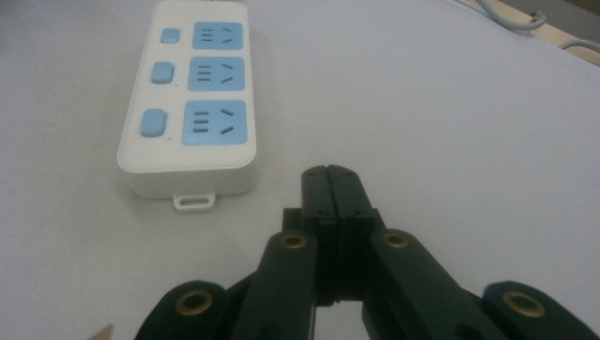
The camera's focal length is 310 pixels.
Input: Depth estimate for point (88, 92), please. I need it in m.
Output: 0.212 m
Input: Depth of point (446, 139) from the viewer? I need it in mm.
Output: 227 mm
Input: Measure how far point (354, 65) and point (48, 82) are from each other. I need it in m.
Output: 0.230 m
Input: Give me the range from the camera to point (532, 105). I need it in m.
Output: 0.262 m
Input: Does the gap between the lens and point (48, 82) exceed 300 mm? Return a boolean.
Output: false
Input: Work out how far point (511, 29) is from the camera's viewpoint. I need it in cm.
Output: 33.0 cm
